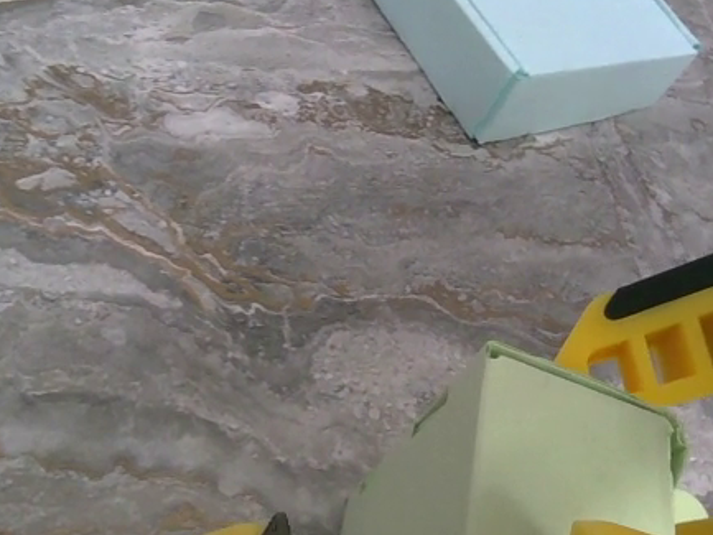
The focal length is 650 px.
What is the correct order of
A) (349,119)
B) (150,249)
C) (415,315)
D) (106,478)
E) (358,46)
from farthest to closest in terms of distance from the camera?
(358,46), (349,119), (415,315), (150,249), (106,478)

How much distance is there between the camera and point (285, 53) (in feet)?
0.94

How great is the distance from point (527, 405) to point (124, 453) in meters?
0.12

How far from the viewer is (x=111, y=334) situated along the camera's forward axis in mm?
194

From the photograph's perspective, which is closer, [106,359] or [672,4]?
[106,359]

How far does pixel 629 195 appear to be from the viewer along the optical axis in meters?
0.32

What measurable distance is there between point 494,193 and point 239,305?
13.1 centimetres

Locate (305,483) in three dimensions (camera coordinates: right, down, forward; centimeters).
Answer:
(-1.5, 6.3, 18.8)

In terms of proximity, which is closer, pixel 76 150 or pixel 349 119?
pixel 76 150

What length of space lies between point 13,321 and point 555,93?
0.770 feet

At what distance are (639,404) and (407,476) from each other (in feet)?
0.16

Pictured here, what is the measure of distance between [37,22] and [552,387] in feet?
0.76

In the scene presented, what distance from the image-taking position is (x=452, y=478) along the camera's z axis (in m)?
0.10

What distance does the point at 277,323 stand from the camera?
0.21 meters

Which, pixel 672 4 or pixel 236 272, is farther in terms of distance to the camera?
pixel 672 4

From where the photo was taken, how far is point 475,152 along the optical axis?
0.30 m

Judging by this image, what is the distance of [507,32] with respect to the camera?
0.28 meters

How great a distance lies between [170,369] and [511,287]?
13.6cm

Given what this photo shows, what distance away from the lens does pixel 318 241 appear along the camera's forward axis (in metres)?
0.24

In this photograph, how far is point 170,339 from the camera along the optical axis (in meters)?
0.20

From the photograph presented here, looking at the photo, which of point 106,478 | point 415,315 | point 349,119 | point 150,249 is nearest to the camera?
point 106,478

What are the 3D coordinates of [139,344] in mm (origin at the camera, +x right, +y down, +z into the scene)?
(-64, 23, 195)

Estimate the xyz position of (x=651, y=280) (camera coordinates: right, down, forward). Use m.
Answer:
(0.060, 0.003, 0.127)
